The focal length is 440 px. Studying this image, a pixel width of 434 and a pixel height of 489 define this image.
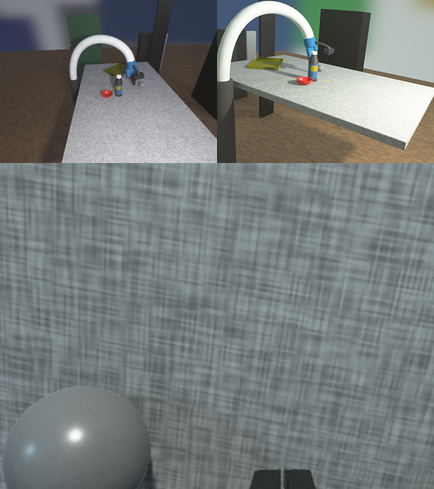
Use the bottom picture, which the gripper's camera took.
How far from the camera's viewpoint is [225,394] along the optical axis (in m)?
0.155

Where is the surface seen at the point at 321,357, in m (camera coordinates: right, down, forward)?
(0.034, 0.010, 0.143)

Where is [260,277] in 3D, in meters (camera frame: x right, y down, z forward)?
(0.014, -0.015, 0.141)

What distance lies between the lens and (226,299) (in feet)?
0.478

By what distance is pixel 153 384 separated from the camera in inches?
6.32

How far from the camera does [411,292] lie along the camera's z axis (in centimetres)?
13.0

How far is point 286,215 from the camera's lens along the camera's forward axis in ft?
0.440

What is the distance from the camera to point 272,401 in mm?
151

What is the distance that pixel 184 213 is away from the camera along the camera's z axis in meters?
0.142

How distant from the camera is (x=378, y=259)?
130 millimetres

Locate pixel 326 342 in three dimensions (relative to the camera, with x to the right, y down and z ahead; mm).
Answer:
(36, 5, 141)

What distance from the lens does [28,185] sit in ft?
0.499
